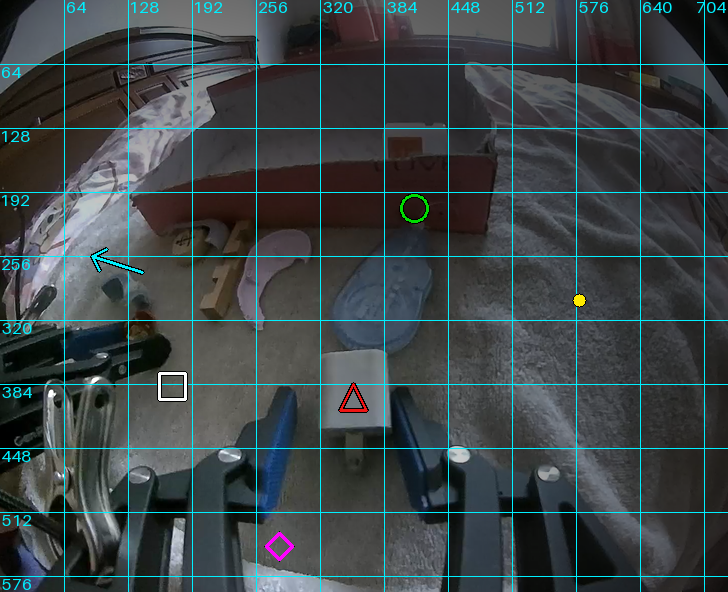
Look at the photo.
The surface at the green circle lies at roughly seventeen centimetres from the camera.
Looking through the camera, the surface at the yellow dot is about fourteen centimetres away.
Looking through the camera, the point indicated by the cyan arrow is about twenty-three centimetres away.
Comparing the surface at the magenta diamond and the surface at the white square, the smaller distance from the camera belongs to the surface at the magenta diamond.
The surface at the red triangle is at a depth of ten centimetres.
